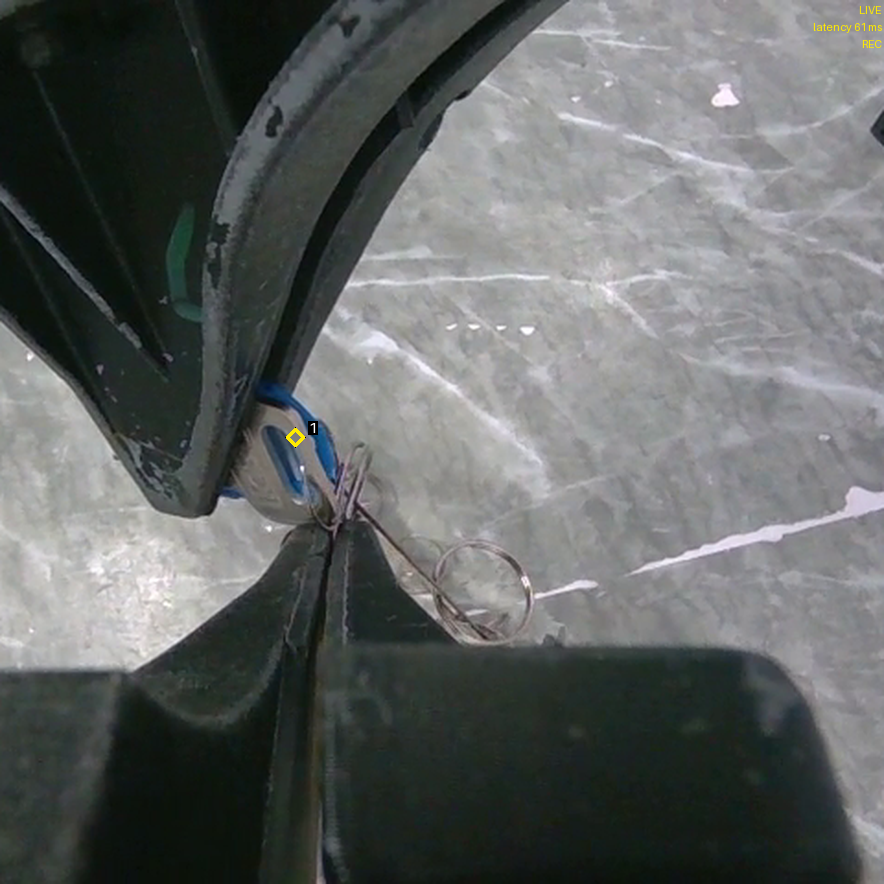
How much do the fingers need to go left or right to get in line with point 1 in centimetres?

left by 0.5

